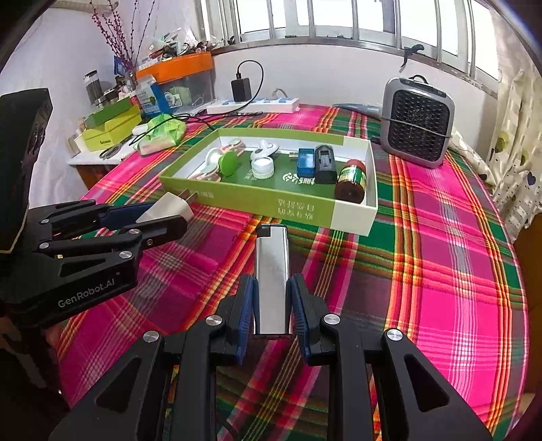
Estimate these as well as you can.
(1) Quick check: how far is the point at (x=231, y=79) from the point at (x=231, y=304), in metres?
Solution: 0.821 meters
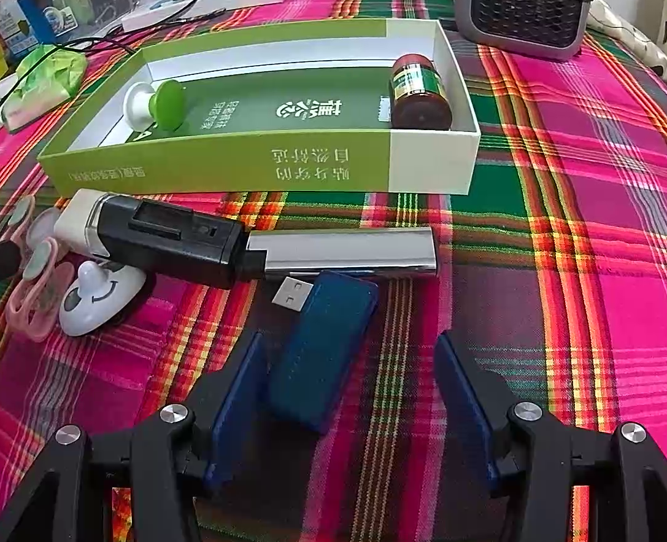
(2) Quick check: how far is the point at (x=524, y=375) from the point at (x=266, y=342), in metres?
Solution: 0.092 meters
